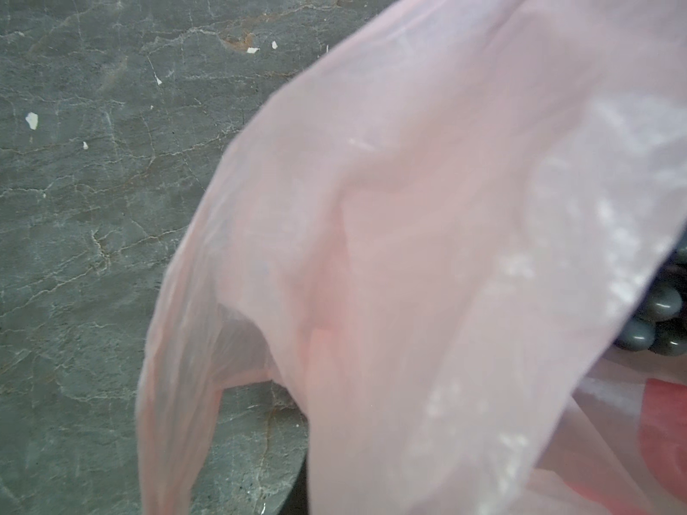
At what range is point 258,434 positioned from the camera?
0.143 metres

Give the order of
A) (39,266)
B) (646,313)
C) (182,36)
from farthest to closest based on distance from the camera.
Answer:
(182,36), (39,266), (646,313)

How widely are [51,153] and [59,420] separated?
5.18 inches

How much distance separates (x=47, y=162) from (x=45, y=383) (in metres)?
0.110

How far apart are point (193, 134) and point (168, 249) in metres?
0.064

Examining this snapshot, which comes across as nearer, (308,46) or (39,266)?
(39,266)

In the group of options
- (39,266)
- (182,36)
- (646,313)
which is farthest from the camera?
(182,36)

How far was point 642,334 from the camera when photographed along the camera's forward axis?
0.133 meters

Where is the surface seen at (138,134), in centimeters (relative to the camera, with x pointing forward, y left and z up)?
(16.5, 11.9, 6.7)

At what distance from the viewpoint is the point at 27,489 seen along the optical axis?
0.440 feet

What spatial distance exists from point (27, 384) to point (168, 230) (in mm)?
92

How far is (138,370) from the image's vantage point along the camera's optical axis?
14.5 centimetres

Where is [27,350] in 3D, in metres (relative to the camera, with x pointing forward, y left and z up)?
(0.143, 0.154, -0.042)

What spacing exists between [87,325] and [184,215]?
69 millimetres

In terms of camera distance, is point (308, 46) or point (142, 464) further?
point (308, 46)

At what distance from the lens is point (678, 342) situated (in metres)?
0.133

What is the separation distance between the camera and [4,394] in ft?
0.458

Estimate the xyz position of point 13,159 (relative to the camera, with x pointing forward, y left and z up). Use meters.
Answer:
(0.158, 0.183, 0.051)

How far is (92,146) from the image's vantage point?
16.2 cm

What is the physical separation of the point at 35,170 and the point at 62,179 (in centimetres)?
1.6

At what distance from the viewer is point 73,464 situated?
0.448 feet

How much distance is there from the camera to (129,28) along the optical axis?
176 millimetres

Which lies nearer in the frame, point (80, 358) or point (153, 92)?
point (80, 358)
